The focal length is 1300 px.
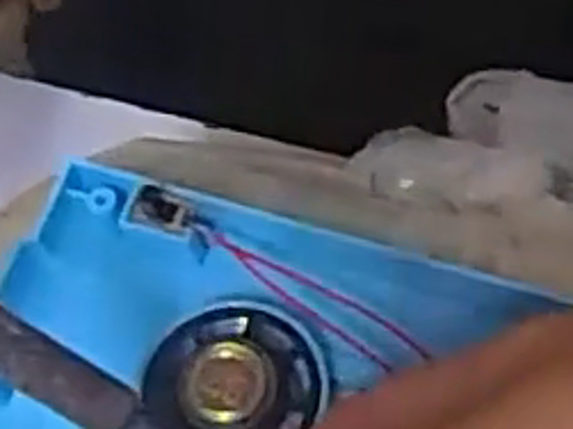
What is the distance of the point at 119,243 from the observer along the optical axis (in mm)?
231

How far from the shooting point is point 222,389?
210mm

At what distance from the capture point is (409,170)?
23.2cm

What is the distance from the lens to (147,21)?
40.5 cm

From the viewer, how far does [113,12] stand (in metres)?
0.41

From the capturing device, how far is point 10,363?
7.37 inches

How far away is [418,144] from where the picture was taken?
0.771 feet

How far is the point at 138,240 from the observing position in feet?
0.76
